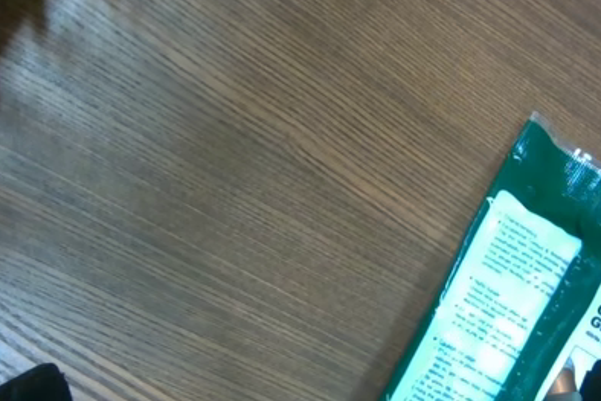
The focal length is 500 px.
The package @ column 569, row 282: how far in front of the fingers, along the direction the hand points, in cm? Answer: 13.8
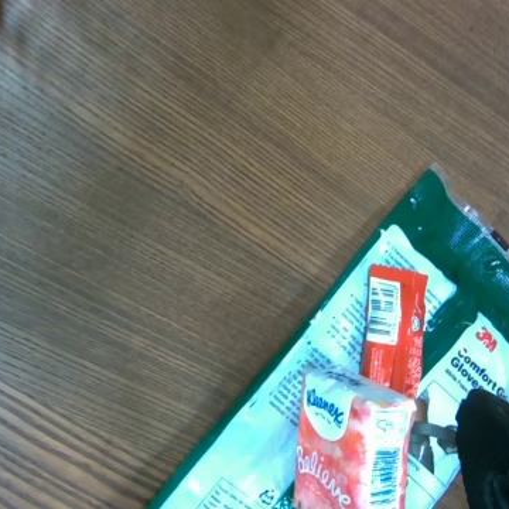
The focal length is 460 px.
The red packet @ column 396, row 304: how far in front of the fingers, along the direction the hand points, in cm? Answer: 12.8
